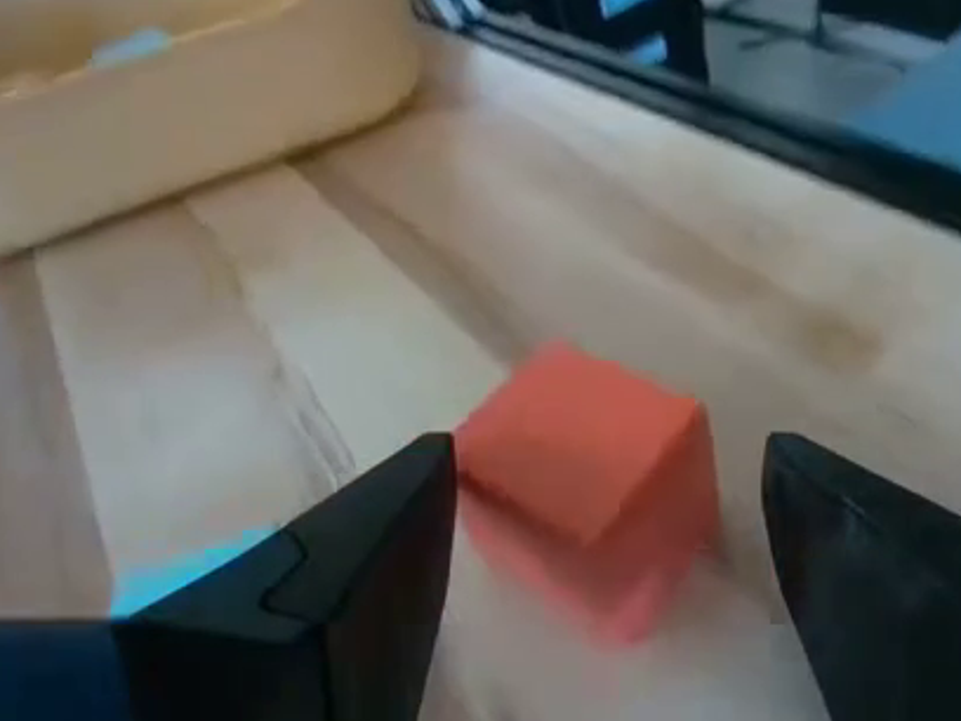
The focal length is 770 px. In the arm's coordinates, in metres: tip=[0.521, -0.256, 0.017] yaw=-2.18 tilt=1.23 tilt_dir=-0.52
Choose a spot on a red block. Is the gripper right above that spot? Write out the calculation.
Red block: pixel (585, 474)
Where the gripper would land: (619, 471)
Error right in the picture: about -0.004 m
Error up in the picture: about -0.004 m
Picture right, in the arm's axes = (cos(yaw), sin(yaw)) = (cos(-2.18), sin(-2.18)) = (-0.572, -0.820)
Picture up, in the arm's axes = (-sin(yaw), cos(yaw)) = (0.820, -0.572)
Move = error right * picture right + error up * picture up = -0.004 * (-0.572, -0.820) + (-0.004) * (0.820, -0.572) = (-0.001, 0.006) m
Target = tip + move = (0.521, -0.256) + (-0.001, 0.006) = (0.520, -0.250) m
Length of the move = sqrt((-0.001)^2 + 0.006^2) = 0.006 m
Lined up (within 0.02 m)? 0.006 < 0.02, so yes
